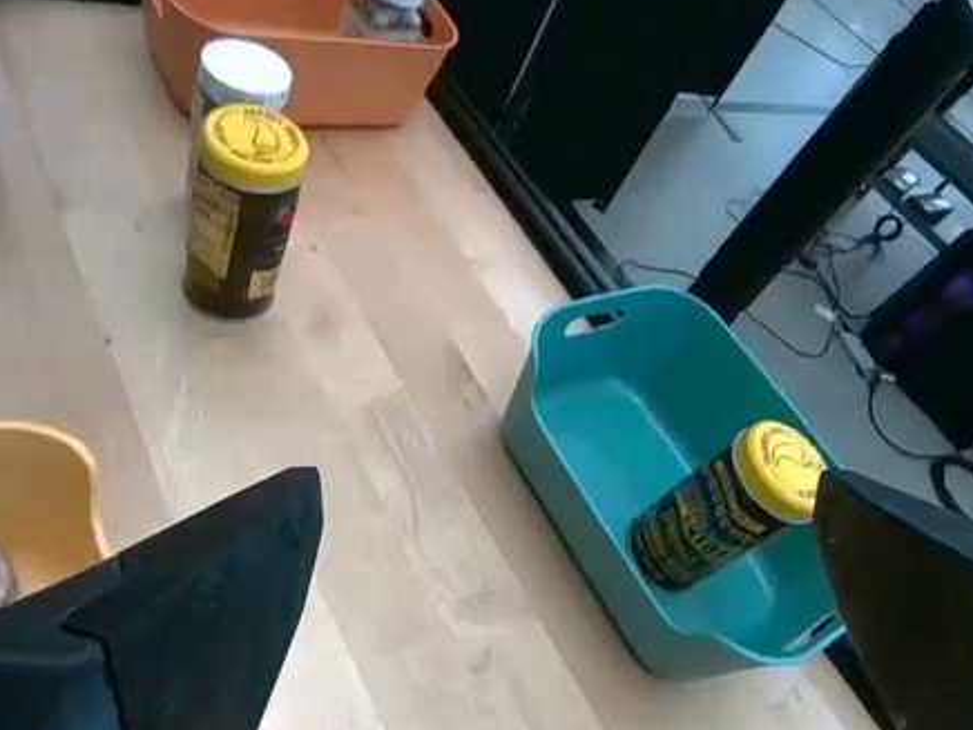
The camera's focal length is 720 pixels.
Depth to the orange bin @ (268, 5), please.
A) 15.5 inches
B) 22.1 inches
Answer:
B
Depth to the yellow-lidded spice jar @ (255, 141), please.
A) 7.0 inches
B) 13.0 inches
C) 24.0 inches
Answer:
B
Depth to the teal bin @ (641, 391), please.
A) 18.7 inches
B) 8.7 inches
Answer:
A
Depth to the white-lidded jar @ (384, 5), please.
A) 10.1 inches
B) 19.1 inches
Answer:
B
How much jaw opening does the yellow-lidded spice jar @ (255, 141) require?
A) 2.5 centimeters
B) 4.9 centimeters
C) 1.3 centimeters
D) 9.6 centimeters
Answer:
B
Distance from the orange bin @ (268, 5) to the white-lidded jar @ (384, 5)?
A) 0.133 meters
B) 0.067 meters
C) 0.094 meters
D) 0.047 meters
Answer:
A
